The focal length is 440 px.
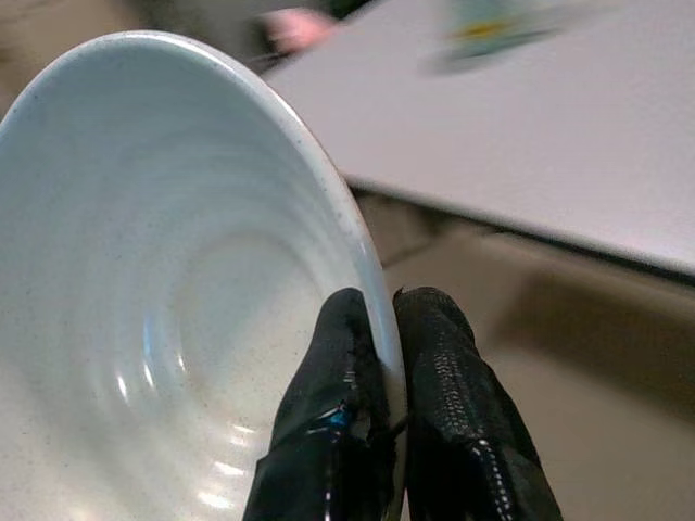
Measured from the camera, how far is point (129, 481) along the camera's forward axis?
0.142 meters

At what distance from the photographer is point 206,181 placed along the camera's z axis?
0.405 ft

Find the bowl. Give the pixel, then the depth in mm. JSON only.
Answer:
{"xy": [164, 293], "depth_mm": 145}

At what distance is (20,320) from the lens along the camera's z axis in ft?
0.461

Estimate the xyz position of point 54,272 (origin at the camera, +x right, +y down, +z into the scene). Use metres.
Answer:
(-0.094, 0.005, 0.141)

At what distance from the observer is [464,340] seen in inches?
2.78

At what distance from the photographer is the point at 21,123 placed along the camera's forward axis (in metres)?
0.113

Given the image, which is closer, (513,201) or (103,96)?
(103,96)

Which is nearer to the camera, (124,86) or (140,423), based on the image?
(124,86)

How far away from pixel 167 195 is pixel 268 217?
3.5 cm

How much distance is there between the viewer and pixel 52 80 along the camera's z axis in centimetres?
10.3

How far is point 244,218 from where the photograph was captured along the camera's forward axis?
0.125m

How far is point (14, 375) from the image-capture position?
5.56 inches

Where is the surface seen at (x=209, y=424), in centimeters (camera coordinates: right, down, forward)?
(-4.5, 5.4, 14.2)

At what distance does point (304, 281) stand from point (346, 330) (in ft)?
0.162

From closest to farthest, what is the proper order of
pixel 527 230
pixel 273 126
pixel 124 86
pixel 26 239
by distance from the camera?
pixel 273 126
pixel 124 86
pixel 26 239
pixel 527 230

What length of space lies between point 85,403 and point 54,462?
0.064 ft

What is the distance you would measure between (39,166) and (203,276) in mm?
54
